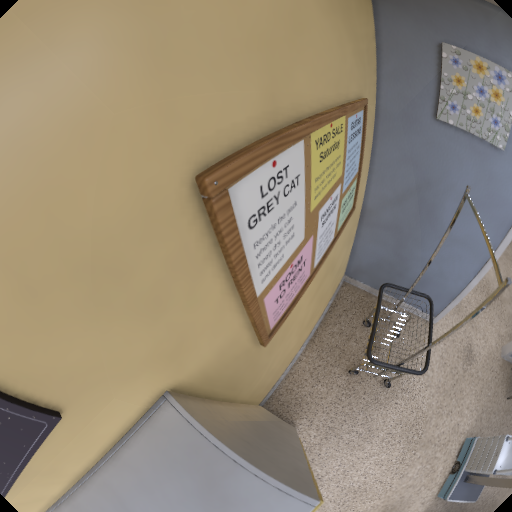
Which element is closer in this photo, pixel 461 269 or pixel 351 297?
pixel 461 269

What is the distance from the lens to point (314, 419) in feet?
4.621

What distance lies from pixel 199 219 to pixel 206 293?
14.3 cm

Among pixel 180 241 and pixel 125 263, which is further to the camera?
pixel 180 241

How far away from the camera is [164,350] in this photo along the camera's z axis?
325 millimetres

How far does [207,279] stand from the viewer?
1.162ft

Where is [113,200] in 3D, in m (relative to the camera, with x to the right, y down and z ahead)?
(-0.146, -0.057, 0.176)

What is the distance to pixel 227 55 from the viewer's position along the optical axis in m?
0.187

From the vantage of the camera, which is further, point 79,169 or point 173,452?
point 173,452

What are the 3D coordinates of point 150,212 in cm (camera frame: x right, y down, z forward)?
(-12.2, -5.0, 22.0)

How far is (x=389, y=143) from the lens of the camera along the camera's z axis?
1.062 meters

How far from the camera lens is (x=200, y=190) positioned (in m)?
0.259

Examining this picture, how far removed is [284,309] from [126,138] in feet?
2.340

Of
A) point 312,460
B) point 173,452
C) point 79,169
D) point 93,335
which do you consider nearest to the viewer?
point 79,169

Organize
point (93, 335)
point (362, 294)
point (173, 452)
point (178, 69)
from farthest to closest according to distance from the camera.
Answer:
point (362, 294), point (173, 452), point (93, 335), point (178, 69)

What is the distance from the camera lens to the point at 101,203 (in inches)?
6.54

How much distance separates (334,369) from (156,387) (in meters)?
1.829

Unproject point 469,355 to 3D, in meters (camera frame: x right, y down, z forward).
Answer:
(2.433, 1.134, 1.303)

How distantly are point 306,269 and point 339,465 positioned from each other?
1.842m

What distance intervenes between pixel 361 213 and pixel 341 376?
148.6 centimetres

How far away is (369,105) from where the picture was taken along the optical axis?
32.15 inches

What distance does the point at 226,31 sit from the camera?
162 millimetres

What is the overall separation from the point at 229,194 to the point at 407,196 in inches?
59.50
